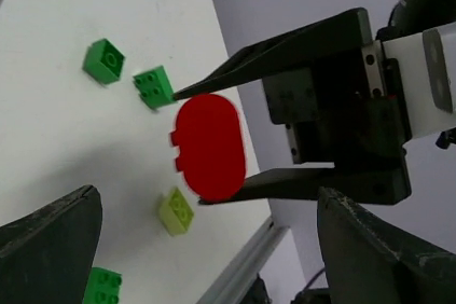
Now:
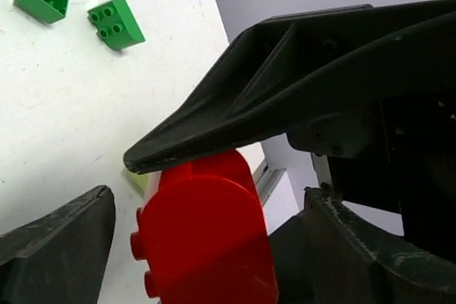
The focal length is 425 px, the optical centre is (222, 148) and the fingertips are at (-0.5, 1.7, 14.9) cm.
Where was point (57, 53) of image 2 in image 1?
[109, 108]
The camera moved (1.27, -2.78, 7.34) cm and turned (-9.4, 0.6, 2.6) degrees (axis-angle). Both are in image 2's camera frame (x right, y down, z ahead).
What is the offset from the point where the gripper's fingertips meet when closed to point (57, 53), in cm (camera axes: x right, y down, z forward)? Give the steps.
Match in image 1: (109, 108)
Lens distortion: small
With the camera's turn undone = (109, 108) rotated by (9.4, -0.6, -2.6) degrees = (98, 41)
Disparity in x = 98 - 57 = 41 px
Pixels from centre = 98 - 222 = -124 px
Depth = (focal length · move right - pixels from centre · move ahead) / disparity = (425 · 1.27 - (-124) · 7.34) / 41 = (539.75 - (-910.16)) / 41 = 1449.91 / 41 = 35.4 cm
Right of the camera ≈ -13.9 cm
Down from the camera ≈ -8.0 cm
Offset = (right, down, depth) - fingertips = (-13.9, -8.0, 35.4) - (-0.5, 1.7, 14.9) = (-13.4, -9.7, 20.5) cm
Between the fingers? no
